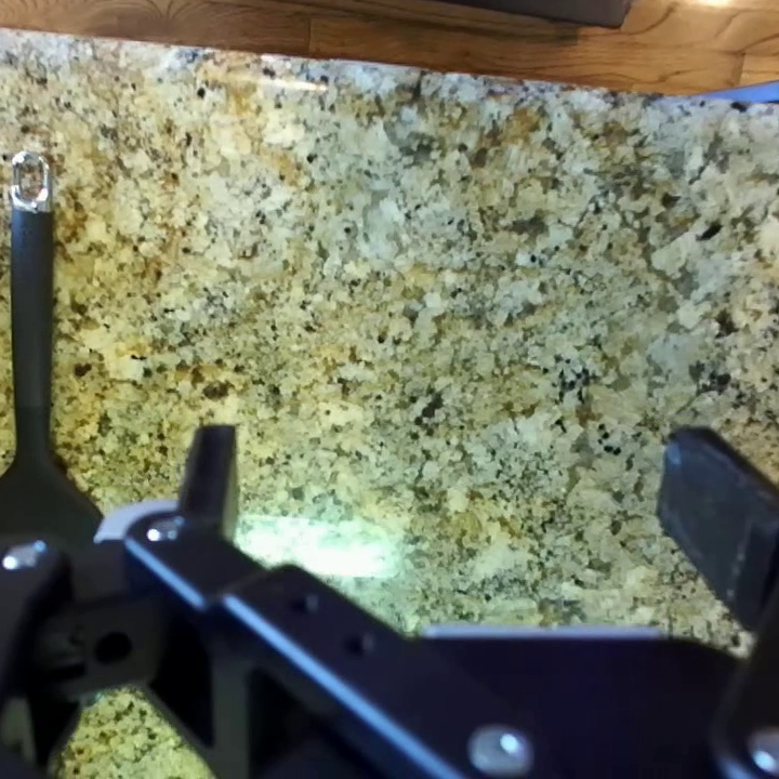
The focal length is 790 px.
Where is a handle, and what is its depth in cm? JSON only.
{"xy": [34, 220], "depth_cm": 42.9}
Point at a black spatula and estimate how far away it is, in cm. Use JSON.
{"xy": [34, 504], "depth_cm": 48.2}
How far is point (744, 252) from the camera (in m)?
0.434
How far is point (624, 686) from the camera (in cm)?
8.8
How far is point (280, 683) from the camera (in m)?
0.088
